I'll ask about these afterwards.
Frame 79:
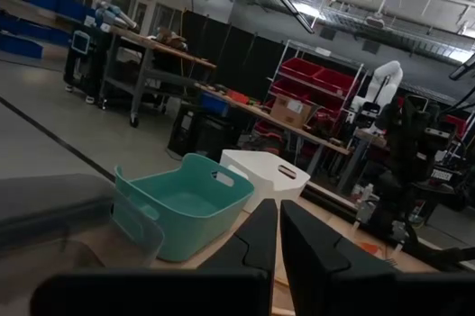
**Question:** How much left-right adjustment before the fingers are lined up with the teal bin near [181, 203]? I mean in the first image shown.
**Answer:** left 0.138 meters

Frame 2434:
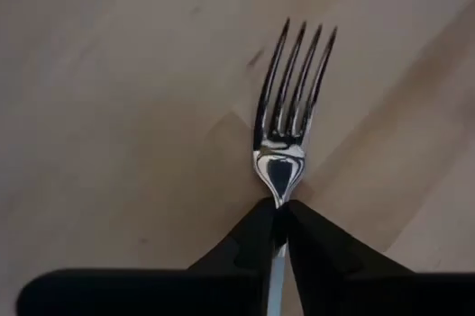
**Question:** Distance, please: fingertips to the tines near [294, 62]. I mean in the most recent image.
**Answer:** roughly 0.057 meters

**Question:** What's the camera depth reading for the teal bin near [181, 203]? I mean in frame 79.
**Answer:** roughly 0.502 meters

